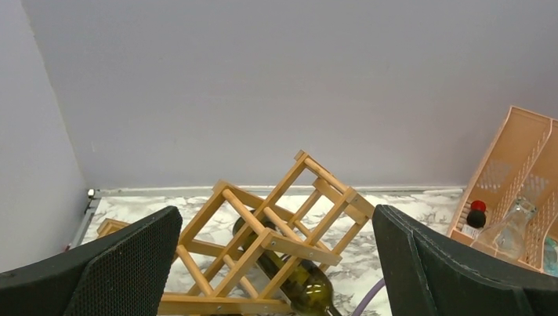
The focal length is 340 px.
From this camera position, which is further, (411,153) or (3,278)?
(411,153)

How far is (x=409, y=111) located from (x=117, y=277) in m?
0.786

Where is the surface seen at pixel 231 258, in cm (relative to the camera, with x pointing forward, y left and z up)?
(58.3, 8.1, -17.3)

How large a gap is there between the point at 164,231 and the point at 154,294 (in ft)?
0.074

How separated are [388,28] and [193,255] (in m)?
0.586

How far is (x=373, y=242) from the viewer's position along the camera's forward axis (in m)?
0.729

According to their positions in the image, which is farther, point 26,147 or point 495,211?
point 495,211

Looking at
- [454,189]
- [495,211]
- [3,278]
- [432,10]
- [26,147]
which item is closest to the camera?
[3,278]

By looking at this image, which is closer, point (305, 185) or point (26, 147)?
point (26, 147)

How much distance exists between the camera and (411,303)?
103mm

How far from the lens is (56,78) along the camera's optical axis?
0.655m

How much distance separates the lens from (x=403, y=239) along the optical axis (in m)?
0.111

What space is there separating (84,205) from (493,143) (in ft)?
3.068

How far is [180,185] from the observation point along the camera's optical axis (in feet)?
2.734

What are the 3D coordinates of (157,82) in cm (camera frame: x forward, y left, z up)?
(68.0, 23.9, 14.7)

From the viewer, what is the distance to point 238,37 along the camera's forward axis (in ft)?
2.115

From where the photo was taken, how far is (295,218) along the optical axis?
63.9 centimetres

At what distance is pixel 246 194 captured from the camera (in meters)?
0.527

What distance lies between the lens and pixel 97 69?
653mm

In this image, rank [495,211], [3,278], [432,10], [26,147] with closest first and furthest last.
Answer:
[3,278] < [26,147] < [432,10] < [495,211]

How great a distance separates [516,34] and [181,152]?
770 mm

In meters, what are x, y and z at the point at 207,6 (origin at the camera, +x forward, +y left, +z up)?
(0.608, 0.125, 0.265)

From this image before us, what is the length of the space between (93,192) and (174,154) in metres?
0.212
